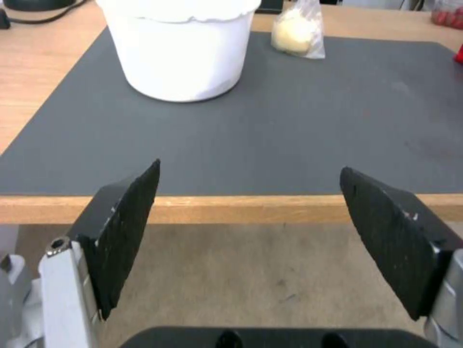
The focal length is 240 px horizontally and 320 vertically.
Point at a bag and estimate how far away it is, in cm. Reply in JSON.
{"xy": [298, 28], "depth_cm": 43.6}
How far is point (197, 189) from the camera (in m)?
0.239
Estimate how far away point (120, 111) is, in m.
0.312
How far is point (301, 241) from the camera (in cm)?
124.1
